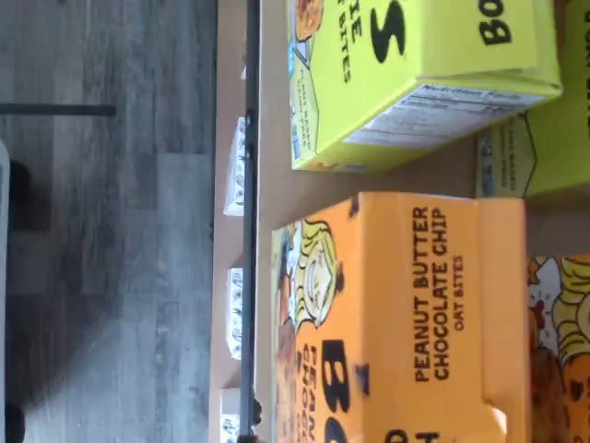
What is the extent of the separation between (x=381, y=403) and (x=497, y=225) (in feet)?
0.20

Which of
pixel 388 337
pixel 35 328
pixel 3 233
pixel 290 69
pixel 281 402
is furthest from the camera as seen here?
pixel 35 328

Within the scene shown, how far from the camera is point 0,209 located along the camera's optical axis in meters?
0.69

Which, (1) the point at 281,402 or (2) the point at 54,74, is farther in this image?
(2) the point at 54,74

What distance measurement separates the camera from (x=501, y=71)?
160 mm

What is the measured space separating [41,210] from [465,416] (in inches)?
37.12

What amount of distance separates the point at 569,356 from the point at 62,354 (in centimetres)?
88.7

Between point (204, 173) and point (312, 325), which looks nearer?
point (312, 325)

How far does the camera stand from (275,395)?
25.4 centimetres

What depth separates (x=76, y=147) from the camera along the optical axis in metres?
0.97

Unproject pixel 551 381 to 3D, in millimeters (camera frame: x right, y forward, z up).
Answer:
(110, 248, -66)

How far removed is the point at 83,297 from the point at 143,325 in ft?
0.36

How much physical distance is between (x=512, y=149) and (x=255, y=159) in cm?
13.6

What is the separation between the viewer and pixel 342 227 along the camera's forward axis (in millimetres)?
167

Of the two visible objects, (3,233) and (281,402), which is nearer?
(281,402)

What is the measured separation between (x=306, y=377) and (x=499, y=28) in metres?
0.13

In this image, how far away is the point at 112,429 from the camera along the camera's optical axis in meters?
0.95

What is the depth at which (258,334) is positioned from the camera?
0.958ft

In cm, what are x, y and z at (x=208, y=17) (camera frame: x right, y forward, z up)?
(-17.5, 103.9, 39.6)

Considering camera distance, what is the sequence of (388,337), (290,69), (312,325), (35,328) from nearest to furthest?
(388,337), (312,325), (290,69), (35,328)

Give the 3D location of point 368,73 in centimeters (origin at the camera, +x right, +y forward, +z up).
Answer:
(2.3, 19.2, 5.4)

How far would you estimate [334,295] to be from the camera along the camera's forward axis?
17.1 centimetres

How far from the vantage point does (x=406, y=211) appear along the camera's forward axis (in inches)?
6.05
